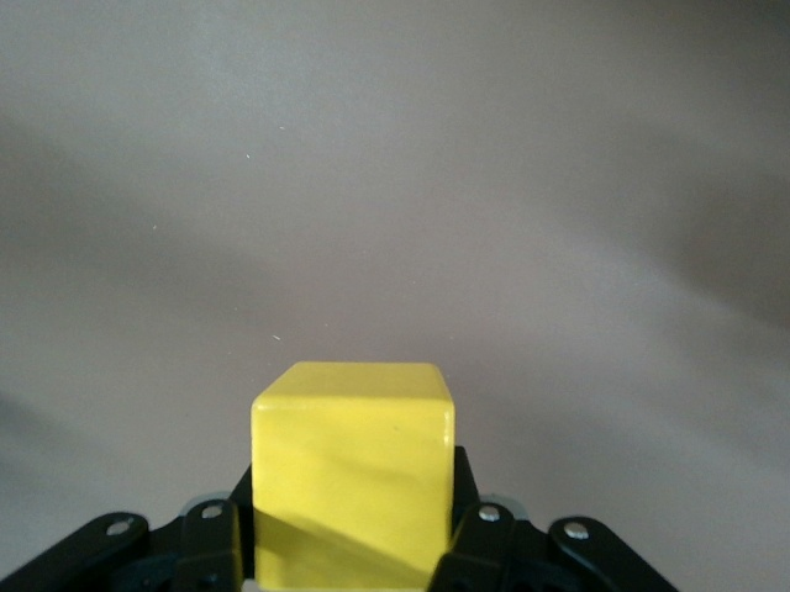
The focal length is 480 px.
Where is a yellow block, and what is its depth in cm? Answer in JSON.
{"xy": [354, 438], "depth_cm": 11.5}
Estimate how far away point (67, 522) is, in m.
0.432
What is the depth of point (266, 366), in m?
0.394
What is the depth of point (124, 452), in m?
0.415
